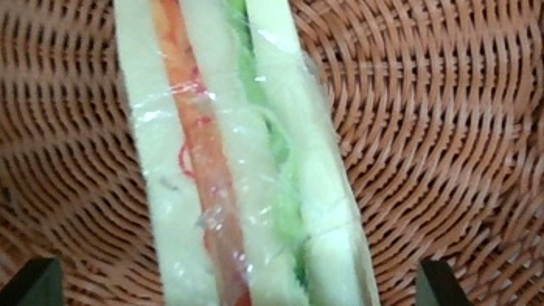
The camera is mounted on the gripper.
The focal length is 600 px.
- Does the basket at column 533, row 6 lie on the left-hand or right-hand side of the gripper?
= right
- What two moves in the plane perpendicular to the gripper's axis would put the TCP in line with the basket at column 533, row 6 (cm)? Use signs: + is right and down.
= [9.9, -6.8]
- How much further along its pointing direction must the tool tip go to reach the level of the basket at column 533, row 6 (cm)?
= 6.0
